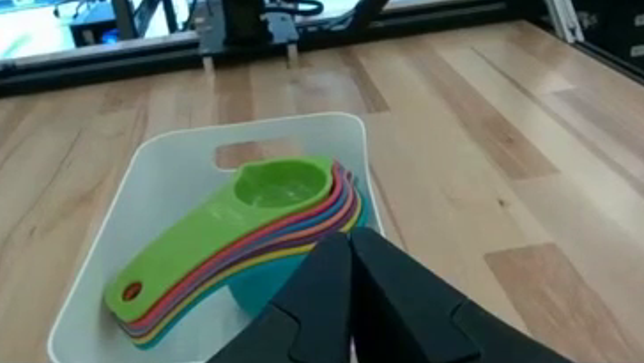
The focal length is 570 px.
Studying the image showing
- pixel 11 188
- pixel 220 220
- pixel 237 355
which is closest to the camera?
pixel 237 355

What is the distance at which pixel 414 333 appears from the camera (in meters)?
0.067

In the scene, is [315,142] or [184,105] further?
[184,105]

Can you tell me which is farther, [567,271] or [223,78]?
[223,78]

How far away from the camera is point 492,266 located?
352 millimetres

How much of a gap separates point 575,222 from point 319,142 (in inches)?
7.03

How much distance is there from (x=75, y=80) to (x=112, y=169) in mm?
319

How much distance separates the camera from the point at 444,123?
54.2cm

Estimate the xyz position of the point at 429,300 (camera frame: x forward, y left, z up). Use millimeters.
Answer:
(76, -14, -15)

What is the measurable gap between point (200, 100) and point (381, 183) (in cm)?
29.2

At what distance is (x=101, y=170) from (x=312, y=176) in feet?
0.881

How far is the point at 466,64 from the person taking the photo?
68.1 cm

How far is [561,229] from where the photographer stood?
0.382 meters

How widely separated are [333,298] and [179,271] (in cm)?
19.6

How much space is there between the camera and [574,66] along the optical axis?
636 millimetres

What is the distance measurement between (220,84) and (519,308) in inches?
19.32

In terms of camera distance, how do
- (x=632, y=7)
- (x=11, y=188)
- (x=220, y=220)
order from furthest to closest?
(x=632, y=7) → (x=11, y=188) → (x=220, y=220)

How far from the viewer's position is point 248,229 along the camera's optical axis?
279 mm

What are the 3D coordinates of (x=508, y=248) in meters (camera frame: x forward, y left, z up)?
(0.368, -0.116, -0.042)

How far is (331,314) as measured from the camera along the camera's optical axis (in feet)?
0.236

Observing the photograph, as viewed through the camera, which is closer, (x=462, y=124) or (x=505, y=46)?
(x=462, y=124)

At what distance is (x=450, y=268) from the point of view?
35.0cm

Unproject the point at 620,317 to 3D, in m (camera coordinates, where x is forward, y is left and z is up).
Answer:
(0.306, -0.154, -0.070)
